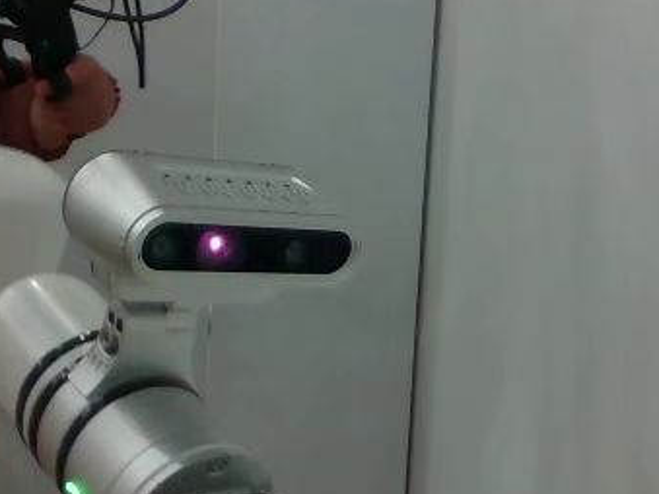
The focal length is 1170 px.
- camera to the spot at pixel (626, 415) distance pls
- 127.8 centimetres
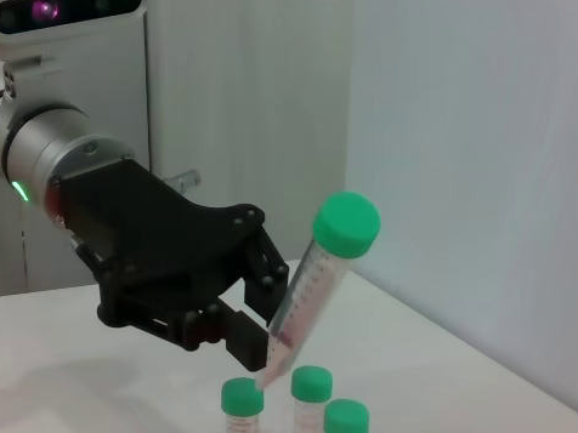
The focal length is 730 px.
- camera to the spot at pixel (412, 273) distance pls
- 81.6 centimetres
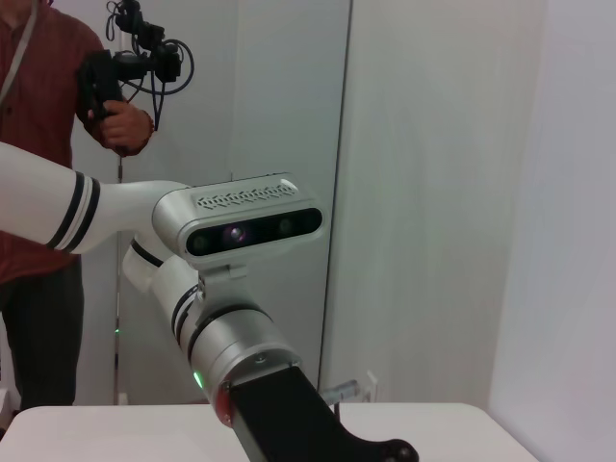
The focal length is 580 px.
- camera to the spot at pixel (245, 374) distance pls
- 29.5 centimetres
